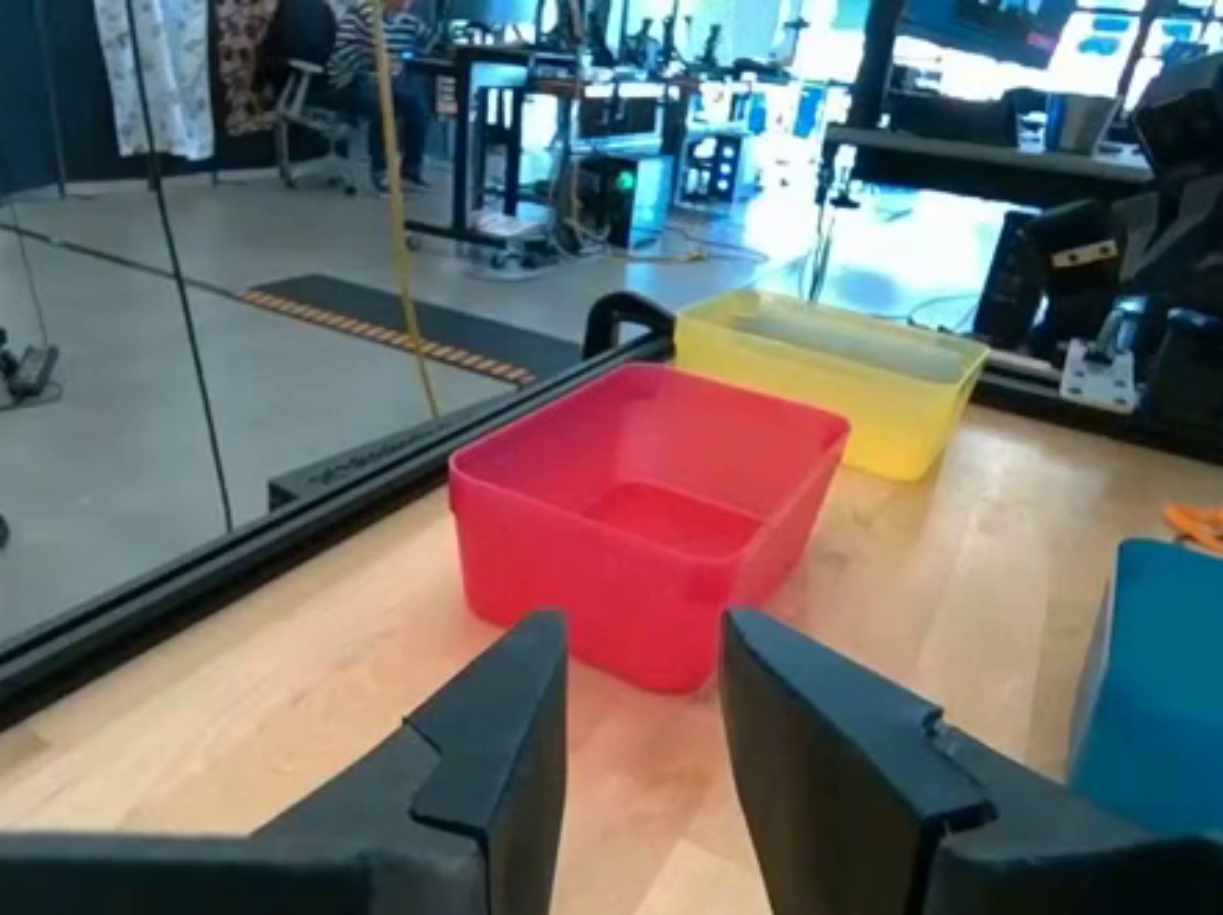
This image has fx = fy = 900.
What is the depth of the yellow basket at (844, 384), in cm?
55.6
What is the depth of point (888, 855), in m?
0.067
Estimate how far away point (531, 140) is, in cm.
421.6
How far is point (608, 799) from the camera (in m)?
0.298
